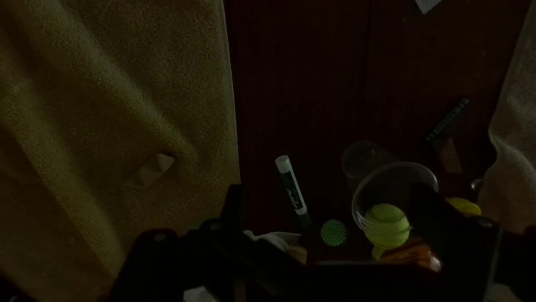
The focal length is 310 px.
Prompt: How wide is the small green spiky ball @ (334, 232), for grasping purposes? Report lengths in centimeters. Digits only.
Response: 4.1

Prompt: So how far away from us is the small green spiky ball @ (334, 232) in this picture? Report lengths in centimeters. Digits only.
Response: 45.8

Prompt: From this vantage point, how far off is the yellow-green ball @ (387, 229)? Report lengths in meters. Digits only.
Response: 0.425

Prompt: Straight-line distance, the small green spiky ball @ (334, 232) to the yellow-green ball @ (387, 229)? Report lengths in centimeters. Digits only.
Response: 7.6

